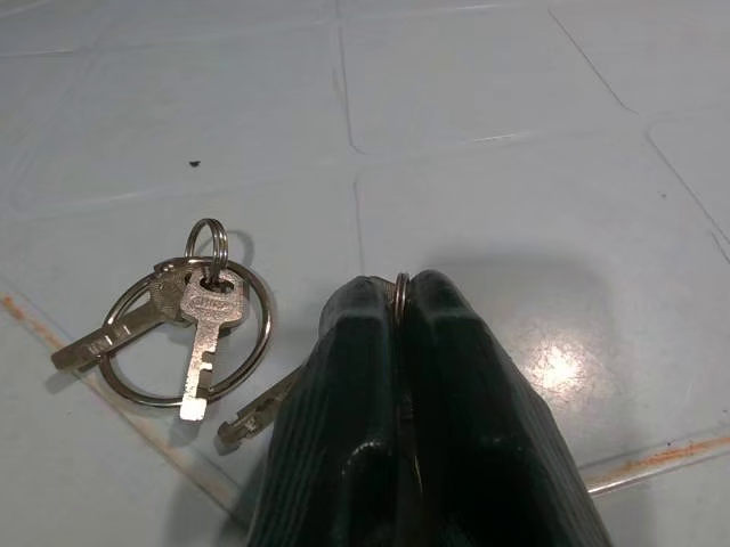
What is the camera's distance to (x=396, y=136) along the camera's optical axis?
0.522ft

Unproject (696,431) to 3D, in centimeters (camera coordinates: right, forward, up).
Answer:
(7.0, 9.5, -3.5)

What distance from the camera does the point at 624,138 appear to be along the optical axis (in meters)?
0.16

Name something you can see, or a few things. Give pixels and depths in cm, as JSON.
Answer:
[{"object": "keys", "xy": [187, 324], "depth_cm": 11.6}]

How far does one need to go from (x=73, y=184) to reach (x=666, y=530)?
17.7 cm

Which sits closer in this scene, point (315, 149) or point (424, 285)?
point (424, 285)

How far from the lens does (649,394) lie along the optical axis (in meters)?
0.10

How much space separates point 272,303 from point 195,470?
4.0cm

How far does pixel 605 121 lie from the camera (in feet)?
0.54

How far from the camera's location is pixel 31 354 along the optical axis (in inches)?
4.34

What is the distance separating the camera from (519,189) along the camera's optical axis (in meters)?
0.14

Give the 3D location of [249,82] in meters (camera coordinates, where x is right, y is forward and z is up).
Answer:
(-0.045, 0.182, 0.072)

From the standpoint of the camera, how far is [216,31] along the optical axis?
210 millimetres

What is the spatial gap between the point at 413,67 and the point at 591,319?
0.13 meters

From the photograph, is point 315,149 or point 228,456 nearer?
point 228,456

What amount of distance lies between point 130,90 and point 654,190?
19.0 cm

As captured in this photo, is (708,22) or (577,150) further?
(708,22)

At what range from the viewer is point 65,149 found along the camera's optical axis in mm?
156
